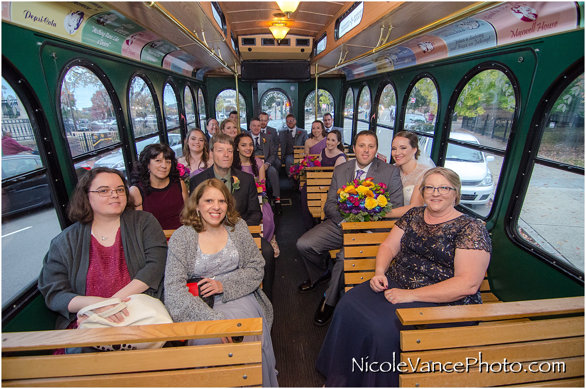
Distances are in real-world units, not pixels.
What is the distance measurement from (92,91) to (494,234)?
515 centimetres

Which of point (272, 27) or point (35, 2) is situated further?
point (272, 27)

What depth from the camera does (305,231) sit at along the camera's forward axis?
511cm

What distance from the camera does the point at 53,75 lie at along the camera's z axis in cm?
256

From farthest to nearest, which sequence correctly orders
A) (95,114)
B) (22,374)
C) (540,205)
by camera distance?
(95,114) > (540,205) > (22,374)

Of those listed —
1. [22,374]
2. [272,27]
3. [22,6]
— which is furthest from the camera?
[272,27]

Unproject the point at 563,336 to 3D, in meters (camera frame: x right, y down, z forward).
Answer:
(1.49, 0.78, 1.48)

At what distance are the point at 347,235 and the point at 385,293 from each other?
2.30 feet

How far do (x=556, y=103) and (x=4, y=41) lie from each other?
4529 mm

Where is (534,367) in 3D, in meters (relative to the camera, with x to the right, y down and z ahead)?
(1.33, 0.95, 1.47)

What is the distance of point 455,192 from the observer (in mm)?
2043

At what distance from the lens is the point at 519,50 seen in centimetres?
280

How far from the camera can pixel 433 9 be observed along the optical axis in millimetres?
2492

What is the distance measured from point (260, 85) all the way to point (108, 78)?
793cm

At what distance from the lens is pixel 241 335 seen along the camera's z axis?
4.60ft

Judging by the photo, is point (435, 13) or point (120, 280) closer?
point (120, 280)

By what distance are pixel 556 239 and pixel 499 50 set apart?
86.0 inches

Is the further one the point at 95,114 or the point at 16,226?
the point at 95,114

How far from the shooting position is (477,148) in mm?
3576

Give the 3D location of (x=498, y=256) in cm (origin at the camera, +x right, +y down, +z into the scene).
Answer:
(227, 69, 296)

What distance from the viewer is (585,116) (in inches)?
86.0

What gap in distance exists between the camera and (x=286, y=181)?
8828 mm

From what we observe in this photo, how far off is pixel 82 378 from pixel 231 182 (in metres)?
2.29
